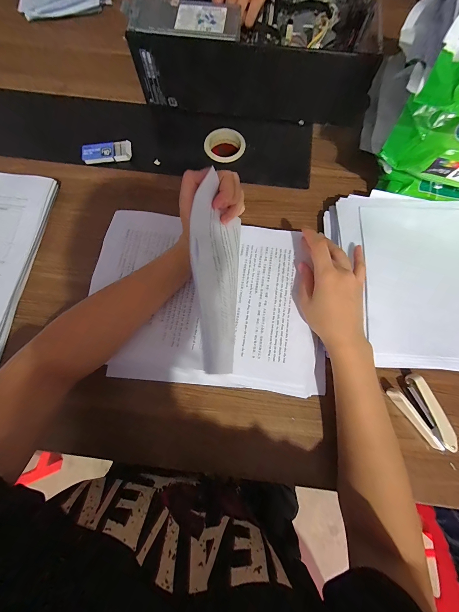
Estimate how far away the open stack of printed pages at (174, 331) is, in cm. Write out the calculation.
Edge pixels: (107, 364), (325, 362)
True size ≈ 25.5 cm
Size in the image = sqrt((325 - 107)^2 + (364 - 362)^2) = 218 px
Focal length ≈ 240 px
Distance from the camera = focal length * true size / size in the image = 240 * 25.5 / 218 = 28.1 cm
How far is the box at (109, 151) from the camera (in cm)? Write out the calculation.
Edge pixels: (81, 155), (132, 150)
True size ≈ 8.4 cm
Size in the image = sqrt((132 - 81)^2 + (155 - 150)^2) = 51 px
Distance from the camera = focal length * true size / size in the image = 240 * 8.4 / 51 = 39.5 cm
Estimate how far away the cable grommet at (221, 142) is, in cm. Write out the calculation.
Edge pixels: (203, 145), (245, 145)
True size ≈ 7.2 cm
Size in the image = 245 - 203 = 42 px
Distance from the camera = focal length * true size / size in the image = 240 * 7.2 / 42 = 41.1 cm
